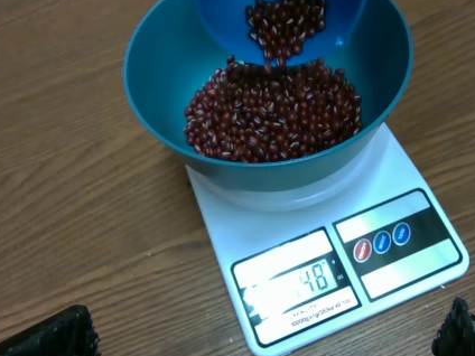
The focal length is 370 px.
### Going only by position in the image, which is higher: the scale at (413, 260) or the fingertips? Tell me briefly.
The scale at (413, 260) is higher in the image.

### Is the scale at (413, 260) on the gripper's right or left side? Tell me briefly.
Confirmed: right.

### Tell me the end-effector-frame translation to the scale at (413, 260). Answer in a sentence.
Move 9.0 cm to the right, 6.5 cm down and 12.1 cm forward.

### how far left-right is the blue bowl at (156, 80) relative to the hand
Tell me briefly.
7.7 cm to the left.

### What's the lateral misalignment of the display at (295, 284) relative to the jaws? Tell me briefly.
Estimate: 1.4 cm to the right.

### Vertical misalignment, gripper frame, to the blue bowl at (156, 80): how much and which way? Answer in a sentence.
Shift 3.7 cm up to line up.

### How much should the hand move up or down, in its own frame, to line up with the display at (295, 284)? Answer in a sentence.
It's 7.7 cm down in the gripper's frame.

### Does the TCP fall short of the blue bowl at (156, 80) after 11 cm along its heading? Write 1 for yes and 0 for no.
1

